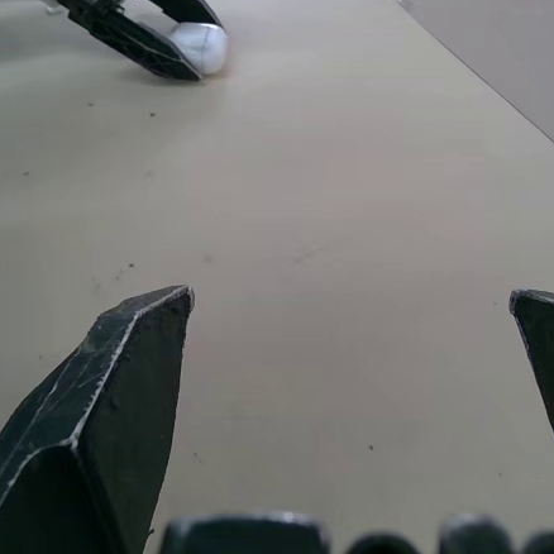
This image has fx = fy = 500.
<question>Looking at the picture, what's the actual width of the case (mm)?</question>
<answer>43mm</answer>
